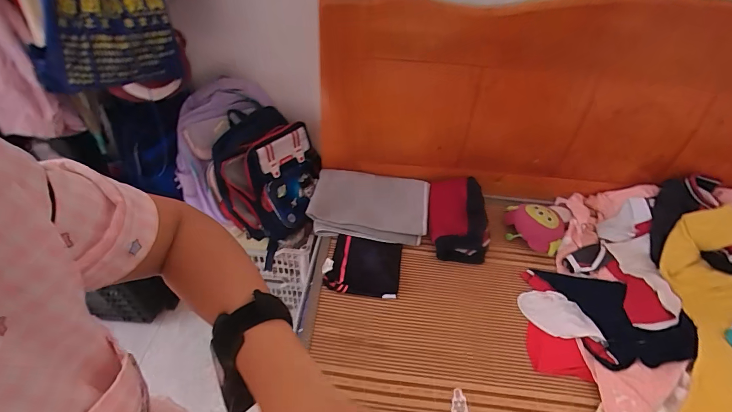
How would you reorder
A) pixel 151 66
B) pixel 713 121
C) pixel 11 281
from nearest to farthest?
pixel 11 281, pixel 151 66, pixel 713 121

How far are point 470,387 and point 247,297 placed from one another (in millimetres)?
686

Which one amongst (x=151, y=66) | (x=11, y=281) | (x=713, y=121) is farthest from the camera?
(x=713, y=121)

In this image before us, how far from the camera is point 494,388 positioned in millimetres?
801

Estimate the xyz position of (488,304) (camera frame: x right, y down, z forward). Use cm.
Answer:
(32.0, 25.6, 94.1)

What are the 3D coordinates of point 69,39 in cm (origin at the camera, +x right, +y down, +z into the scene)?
(-59.0, -33.1, 72.0)

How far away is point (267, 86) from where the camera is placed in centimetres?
125.4

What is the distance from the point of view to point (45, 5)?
2.305ft

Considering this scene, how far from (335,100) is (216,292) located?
38.54 inches

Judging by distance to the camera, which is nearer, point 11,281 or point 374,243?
point 11,281

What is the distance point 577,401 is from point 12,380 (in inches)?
37.10

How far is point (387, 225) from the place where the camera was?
106.5cm

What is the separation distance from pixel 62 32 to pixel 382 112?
76.9 centimetres

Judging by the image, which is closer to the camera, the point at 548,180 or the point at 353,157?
the point at 548,180

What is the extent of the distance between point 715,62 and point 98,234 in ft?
4.161

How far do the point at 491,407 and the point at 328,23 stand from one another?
101.9 cm

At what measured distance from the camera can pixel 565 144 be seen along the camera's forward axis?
41.33 inches

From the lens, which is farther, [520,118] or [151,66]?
[520,118]

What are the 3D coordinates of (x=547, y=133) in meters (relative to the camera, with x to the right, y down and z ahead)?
(0.513, -0.206, 1.026)

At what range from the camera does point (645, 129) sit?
3.313 feet

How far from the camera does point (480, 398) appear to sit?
786 mm

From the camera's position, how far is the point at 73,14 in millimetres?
723

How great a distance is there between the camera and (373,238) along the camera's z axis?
106.7 centimetres
